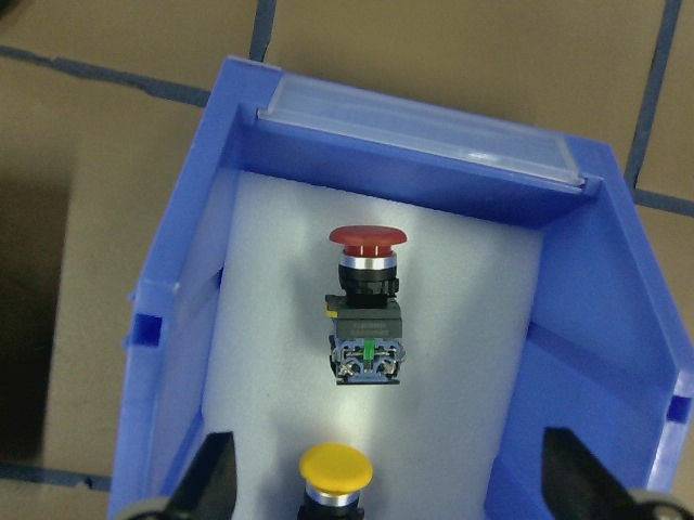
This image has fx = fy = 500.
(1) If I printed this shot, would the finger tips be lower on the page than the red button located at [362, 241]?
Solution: yes
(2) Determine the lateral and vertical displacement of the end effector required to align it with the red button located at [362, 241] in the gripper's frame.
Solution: left by 0.2 inches and up by 2.3 inches
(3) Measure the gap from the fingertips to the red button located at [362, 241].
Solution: ~4.0 inches
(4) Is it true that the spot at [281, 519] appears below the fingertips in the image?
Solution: yes
